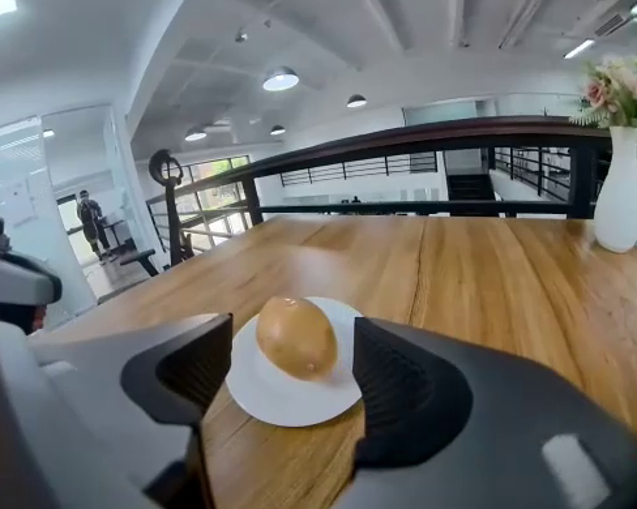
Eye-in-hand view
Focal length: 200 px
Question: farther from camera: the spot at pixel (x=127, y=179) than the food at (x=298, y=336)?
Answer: yes

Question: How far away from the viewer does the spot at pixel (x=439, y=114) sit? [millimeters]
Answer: around 4187 mm

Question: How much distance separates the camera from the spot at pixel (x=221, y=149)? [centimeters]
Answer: around 475.3 cm

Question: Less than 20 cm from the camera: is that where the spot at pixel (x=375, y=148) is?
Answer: no

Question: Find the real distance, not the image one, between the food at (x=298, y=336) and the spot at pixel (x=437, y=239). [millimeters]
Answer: around 336 mm

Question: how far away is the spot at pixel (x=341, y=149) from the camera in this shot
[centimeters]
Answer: around 58.1 cm

